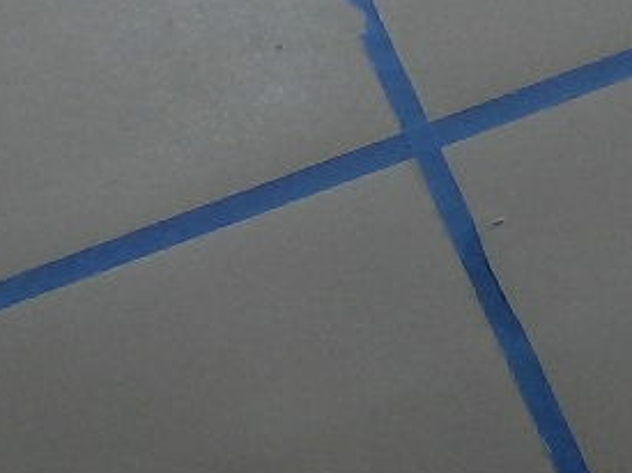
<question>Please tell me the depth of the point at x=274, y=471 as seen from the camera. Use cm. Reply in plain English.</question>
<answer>The estimated depth of the point at x=274, y=471 from the camera is 35.0 cm.</answer>
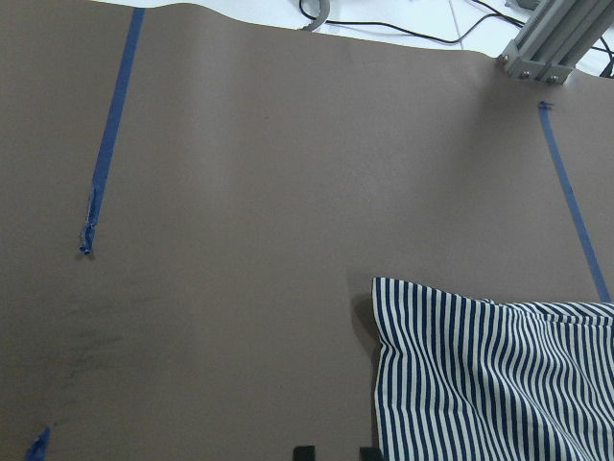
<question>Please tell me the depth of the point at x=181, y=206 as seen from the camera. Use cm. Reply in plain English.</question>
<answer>The estimated depth of the point at x=181, y=206 from the camera is 33.0 cm.</answer>
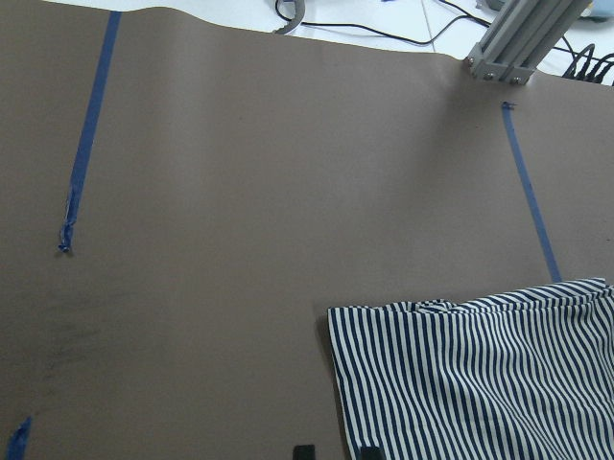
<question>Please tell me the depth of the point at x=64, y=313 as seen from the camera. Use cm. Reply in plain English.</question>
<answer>The estimated depth of the point at x=64, y=313 from the camera is 29.4 cm.</answer>
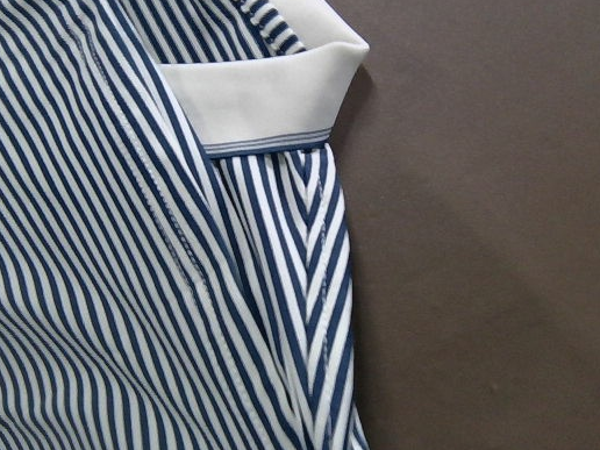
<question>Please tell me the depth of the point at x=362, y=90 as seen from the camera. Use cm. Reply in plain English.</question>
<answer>The estimated depth of the point at x=362, y=90 from the camera is 22.6 cm.</answer>
